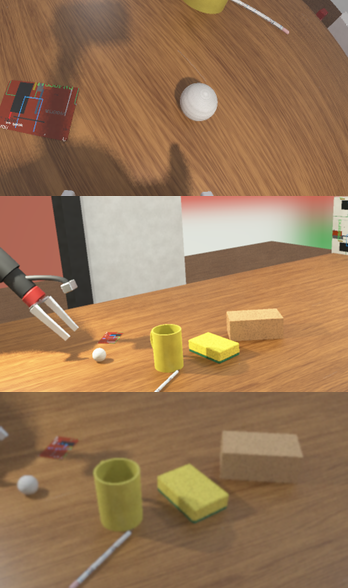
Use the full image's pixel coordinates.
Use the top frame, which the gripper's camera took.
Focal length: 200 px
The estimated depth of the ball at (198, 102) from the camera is 16.4 cm.
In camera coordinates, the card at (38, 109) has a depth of 15.7 cm.
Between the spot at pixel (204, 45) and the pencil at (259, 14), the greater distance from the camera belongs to the pencil at (259, 14).
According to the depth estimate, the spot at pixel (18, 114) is 15.0 cm from the camera.
